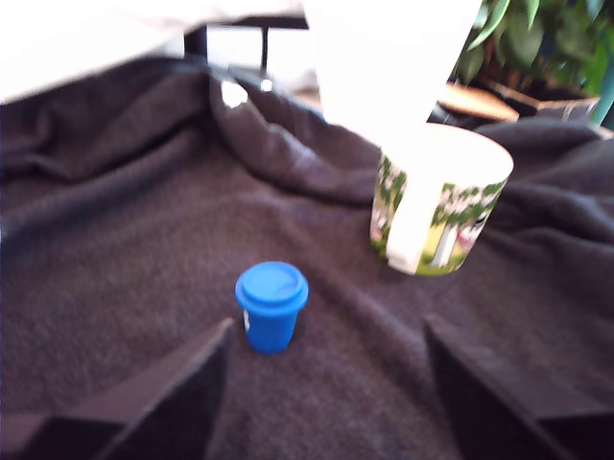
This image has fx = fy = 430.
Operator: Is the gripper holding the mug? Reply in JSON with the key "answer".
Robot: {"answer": "no"}
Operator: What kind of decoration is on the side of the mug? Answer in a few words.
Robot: A printed scene with green foliage
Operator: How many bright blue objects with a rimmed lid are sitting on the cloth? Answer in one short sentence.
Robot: There is one bright blue object with a rimmed lid on the cloth.
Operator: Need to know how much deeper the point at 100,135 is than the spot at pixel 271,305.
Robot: About 5.7 inches
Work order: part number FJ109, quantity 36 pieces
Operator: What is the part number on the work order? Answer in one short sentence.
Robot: The part number is FJ109.
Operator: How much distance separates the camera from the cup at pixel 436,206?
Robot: About 10.1 inches
